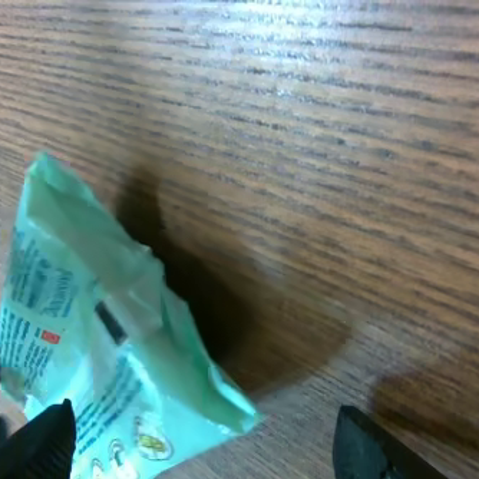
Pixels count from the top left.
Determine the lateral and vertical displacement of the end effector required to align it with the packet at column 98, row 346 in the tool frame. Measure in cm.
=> left by 2.5 centimeters and up by 0.6 centimeters
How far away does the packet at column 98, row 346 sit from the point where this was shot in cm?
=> 11.0 centimeters
